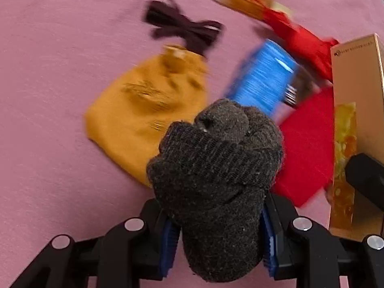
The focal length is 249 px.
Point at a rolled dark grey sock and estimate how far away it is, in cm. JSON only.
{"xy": [217, 170], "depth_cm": 7.8}
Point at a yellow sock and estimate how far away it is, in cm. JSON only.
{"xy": [145, 114], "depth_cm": 22.4}
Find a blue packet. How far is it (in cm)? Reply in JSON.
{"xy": [262, 78], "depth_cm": 25.0}
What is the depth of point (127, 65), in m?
0.255
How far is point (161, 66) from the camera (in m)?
0.239
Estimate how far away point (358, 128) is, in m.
0.118
